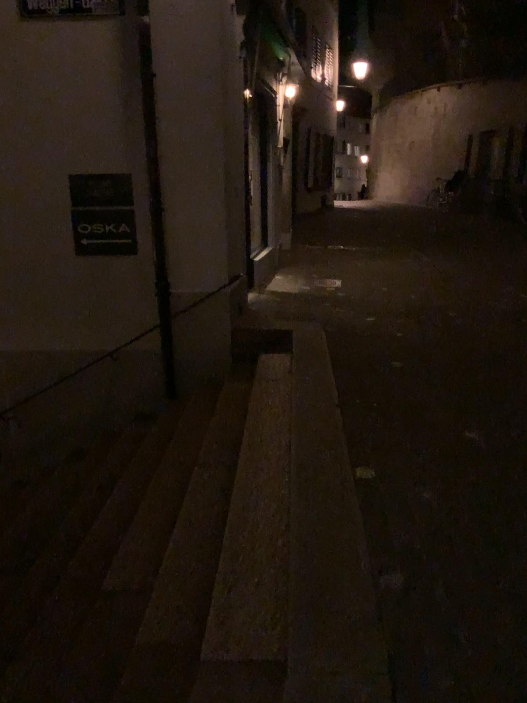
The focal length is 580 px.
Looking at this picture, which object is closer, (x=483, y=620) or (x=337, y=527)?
(x=483, y=620)

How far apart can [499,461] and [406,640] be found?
140 centimetres

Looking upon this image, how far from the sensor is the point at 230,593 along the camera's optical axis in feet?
7.25

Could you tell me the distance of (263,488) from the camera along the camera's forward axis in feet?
9.67

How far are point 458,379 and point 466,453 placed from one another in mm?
1176

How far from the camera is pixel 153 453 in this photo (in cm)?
436

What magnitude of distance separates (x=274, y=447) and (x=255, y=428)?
0.43 m

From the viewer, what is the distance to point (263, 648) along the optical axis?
6.36 feet

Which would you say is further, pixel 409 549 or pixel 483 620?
pixel 409 549

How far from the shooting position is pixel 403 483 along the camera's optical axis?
265 cm

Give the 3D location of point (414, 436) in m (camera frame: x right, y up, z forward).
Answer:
(0.82, -0.50, 3.14)

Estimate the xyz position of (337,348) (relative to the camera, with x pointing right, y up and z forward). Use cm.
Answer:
(61, -4, 470)

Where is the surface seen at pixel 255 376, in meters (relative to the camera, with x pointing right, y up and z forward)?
(-0.06, -0.27, 4.91)

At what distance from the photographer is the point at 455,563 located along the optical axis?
2.11m

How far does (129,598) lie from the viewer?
8.75 feet

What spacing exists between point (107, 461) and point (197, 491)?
6.07 ft

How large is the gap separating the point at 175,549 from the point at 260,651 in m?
0.97

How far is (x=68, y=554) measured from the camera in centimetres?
351

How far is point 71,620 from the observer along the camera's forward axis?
8.87 ft

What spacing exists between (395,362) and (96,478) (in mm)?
2507
